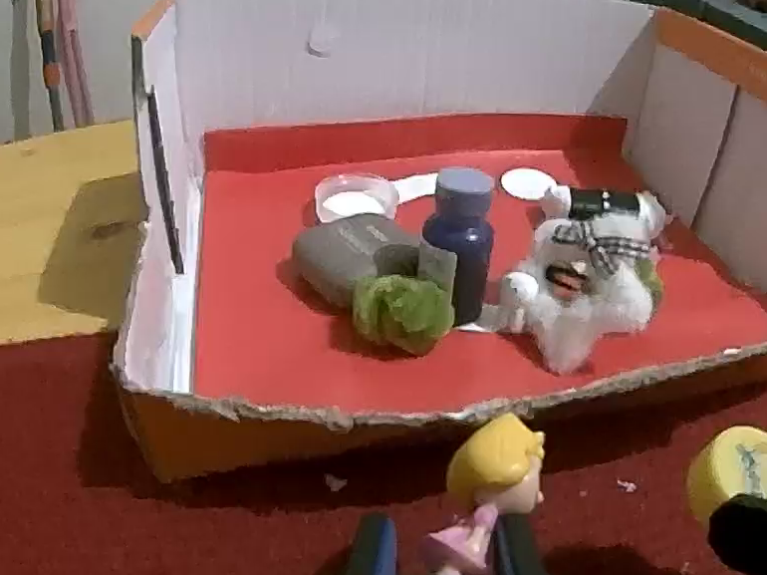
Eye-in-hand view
Q: Held up as a printed transparency and seen from its printed side, which side of the blue bottle at (461,227) would the grey pouch be on, left or right?
A: left
Q: If the goal is to get the cardboard box at (245,61) nearer the photo's vertical midline, should I tap its left or right side?
A: left
Q: Taking x as the pixel column, increasing rightward, which object would argmin over x return: the blue bottle at (461,227) or the grey pouch?
A: the grey pouch
